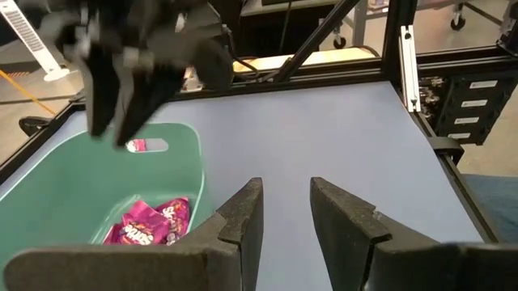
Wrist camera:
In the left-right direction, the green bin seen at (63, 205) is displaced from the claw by 24.9 cm left.
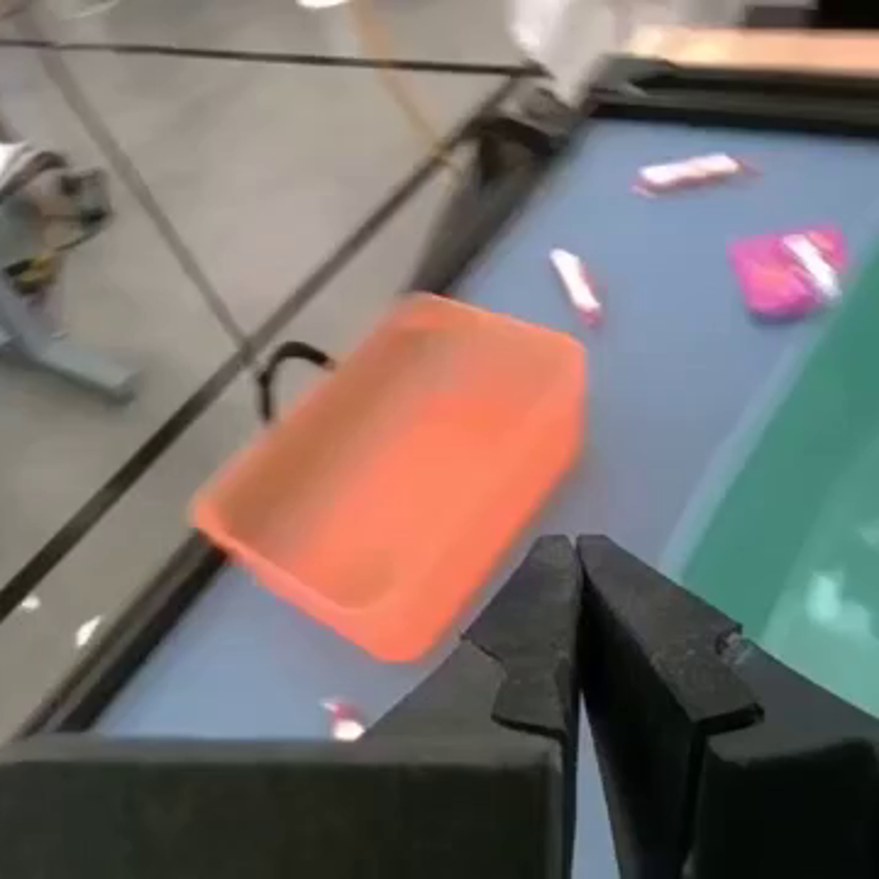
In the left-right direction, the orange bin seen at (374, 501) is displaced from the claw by 8.0 cm left.
